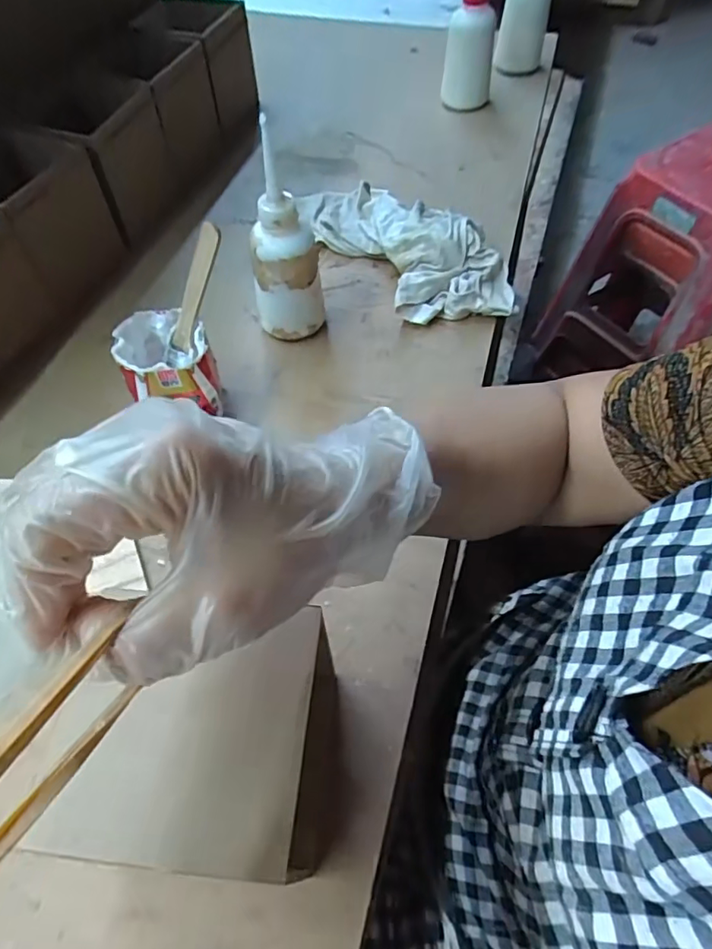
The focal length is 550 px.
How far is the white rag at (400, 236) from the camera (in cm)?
55.1
